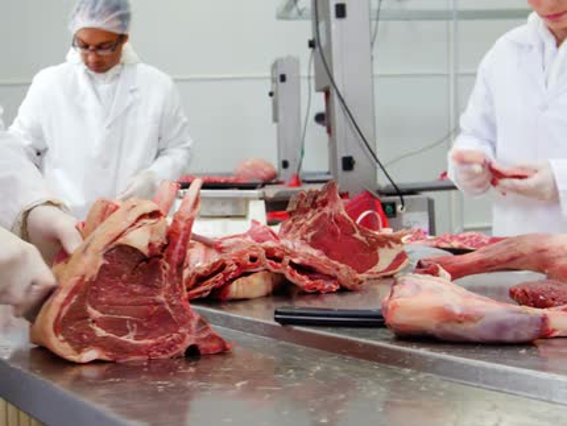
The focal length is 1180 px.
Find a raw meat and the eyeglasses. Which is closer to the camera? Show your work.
Raw meat: pixel (128, 289), depth ≈ 152.8 cm
Eyeglasses: pixel (98, 49), depth ≈ 376.9 cm
Compare the depths: 152.8 < 376.9
Answer: raw meat
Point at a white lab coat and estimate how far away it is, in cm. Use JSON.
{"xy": [100, 132], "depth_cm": 397.2}
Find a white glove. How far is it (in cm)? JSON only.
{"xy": [3, 271], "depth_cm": 146.4}
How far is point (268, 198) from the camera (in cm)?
344.0
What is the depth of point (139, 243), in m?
1.508
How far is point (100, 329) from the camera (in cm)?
150.1
